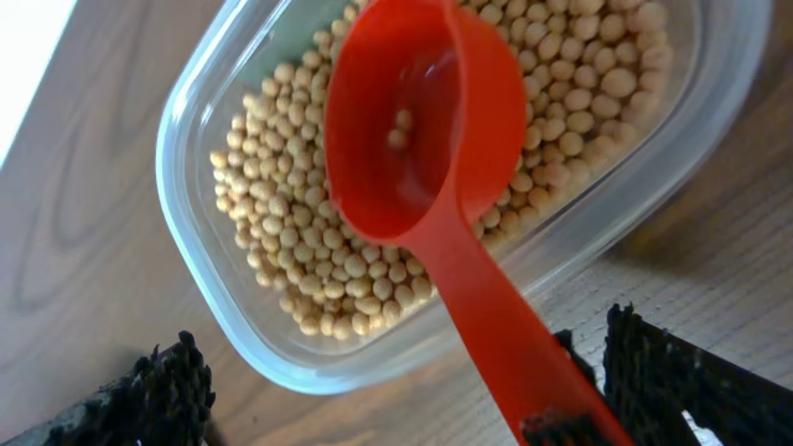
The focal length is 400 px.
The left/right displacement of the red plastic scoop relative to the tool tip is 1.0cm to the right.
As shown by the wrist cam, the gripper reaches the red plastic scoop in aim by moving up.
